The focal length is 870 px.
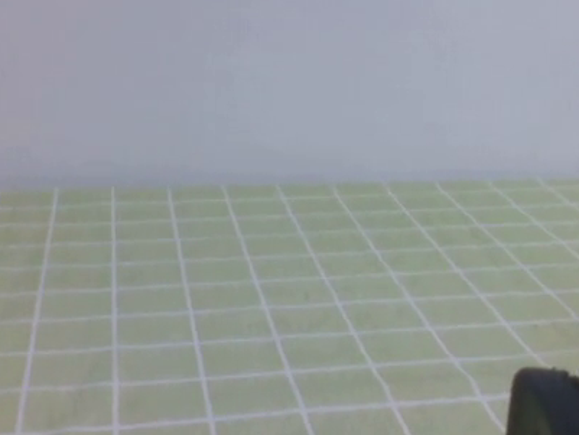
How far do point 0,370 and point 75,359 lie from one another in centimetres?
4.1

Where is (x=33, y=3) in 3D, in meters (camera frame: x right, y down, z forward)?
(-0.200, -0.167, 0.683)

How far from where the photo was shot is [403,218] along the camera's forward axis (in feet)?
2.359

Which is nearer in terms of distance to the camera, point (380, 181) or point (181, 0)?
point (181, 0)

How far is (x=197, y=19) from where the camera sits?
2.341ft

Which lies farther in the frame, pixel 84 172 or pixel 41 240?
pixel 84 172

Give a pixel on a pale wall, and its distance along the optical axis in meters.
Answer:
(250, 22), 0.723 meters

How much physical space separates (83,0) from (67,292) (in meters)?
0.254

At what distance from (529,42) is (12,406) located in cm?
54.6

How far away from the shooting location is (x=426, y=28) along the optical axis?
75.5 cm

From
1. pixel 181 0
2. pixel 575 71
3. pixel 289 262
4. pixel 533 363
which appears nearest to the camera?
pixel 533 363

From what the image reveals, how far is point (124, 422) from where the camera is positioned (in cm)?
43.6

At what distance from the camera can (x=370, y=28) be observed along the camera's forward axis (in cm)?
74.6

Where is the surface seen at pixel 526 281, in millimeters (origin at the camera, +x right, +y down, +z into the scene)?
(164, 45, 617)

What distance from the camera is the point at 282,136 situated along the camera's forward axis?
768 millimetres

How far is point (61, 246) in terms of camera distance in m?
0.630

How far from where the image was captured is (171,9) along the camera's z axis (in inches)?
27.79

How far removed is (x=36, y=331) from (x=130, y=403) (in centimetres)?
9.6
